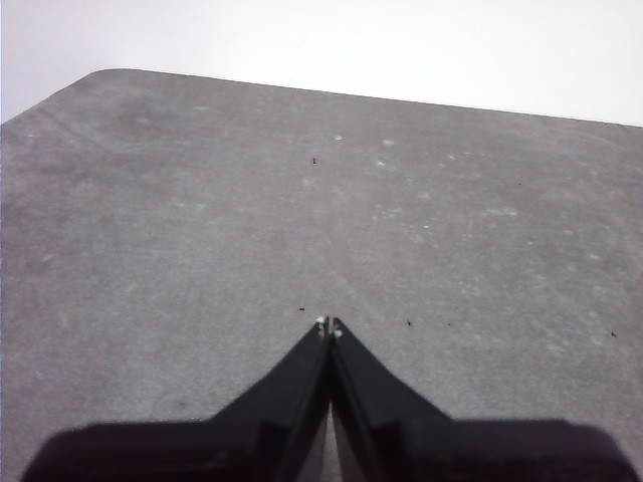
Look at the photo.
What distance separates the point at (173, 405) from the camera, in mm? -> 237 mm
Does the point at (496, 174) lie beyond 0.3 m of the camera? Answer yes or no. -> Yes
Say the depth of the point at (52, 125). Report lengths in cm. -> 50.9 cm
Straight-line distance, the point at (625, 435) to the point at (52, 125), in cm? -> 58.7 cm
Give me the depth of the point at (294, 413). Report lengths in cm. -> 8.2 cm
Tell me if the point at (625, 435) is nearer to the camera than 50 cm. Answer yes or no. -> Yes
